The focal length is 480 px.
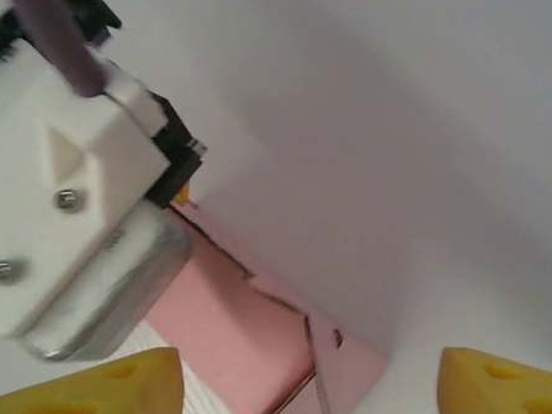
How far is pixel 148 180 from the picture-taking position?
4.54 inches

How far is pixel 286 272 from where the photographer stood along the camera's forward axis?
27.8 centimetres

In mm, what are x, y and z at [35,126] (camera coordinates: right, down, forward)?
(-53, -18, 110)

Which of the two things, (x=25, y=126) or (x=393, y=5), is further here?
(x=393, y=5)

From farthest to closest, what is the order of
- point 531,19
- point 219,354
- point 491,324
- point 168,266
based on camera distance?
point 531,19, point 491,324, point 219,354, point 168,266

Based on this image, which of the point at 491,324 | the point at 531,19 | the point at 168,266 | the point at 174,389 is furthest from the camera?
the point at 531,19

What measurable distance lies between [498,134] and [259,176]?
0.471ft

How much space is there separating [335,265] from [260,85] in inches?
5.33

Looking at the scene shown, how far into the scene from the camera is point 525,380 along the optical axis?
0.245 feet

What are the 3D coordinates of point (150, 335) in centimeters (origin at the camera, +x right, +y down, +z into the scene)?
(-7.3, 7.5, 29.1)

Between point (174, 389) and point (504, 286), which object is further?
point (504, 286)

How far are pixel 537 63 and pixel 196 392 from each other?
0.27 m

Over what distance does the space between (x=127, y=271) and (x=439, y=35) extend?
25.6 cm

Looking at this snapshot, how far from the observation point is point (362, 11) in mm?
317

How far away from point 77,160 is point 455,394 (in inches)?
3.56

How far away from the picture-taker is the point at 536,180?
0.807ft

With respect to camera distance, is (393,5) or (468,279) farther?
(393,5)

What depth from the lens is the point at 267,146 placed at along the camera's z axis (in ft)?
1.01

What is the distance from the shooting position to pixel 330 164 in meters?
0.29

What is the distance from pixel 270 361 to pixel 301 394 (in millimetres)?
16

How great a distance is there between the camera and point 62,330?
0.364 feet

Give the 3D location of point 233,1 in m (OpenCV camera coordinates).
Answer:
(-0.032, -0.155, 0.360)

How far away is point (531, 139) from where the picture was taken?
0.831 ft
